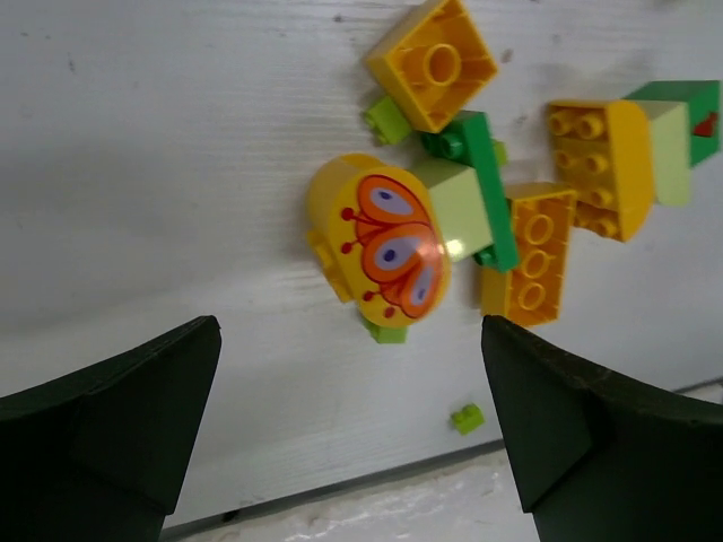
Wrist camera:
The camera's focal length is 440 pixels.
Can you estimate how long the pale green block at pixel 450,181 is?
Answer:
roughly 0.038 m
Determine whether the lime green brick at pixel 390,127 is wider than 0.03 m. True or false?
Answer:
false
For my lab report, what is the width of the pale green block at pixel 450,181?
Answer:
roughly 0.019 m
